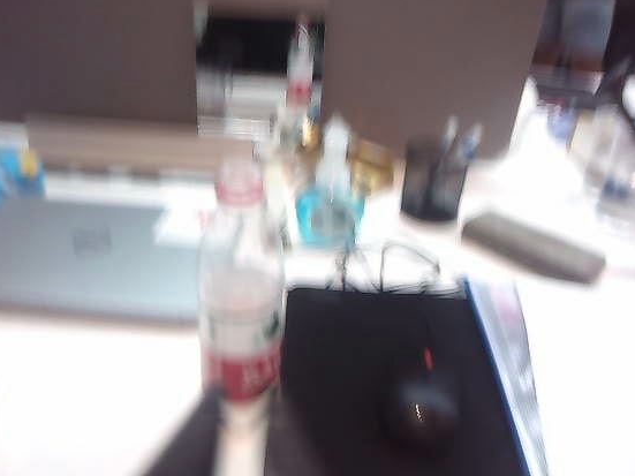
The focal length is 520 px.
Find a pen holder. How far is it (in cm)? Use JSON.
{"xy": [432, 179], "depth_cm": 70.2}
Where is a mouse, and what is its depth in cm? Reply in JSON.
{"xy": [420, 409], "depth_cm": 41.0}
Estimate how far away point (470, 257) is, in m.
0.665
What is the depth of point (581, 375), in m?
0.476
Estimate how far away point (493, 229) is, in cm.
66.1
